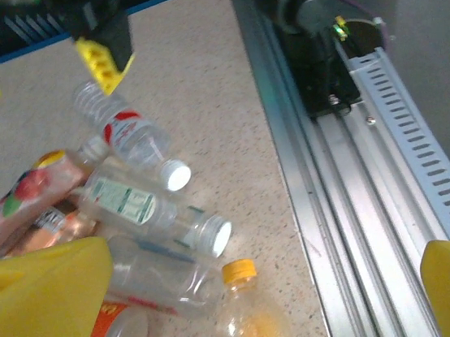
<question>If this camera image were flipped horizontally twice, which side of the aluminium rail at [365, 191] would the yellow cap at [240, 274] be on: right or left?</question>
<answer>left</answer>
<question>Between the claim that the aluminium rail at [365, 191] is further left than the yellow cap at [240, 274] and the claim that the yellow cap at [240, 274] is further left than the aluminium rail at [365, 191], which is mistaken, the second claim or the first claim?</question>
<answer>the first claim</answer>
